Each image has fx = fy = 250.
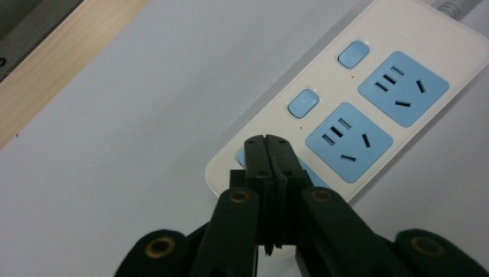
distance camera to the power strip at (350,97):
142 millimeters
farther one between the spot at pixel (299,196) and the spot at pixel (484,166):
the spot at pixel (484,166)
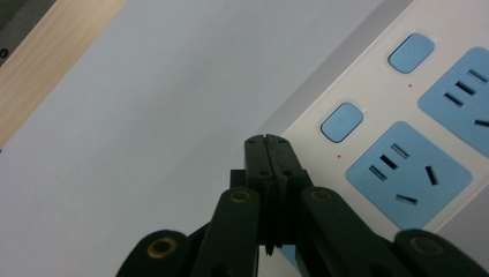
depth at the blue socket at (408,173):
101 millimeters
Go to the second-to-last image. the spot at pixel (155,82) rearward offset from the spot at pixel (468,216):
67 millimeters
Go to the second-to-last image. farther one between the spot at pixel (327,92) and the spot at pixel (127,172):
the spot at pixel (127,172)
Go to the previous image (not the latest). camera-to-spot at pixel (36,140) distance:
224 millimeters
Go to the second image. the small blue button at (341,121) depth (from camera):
111 millimeters
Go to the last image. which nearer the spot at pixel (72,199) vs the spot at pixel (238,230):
the spot at pixel (238,230)
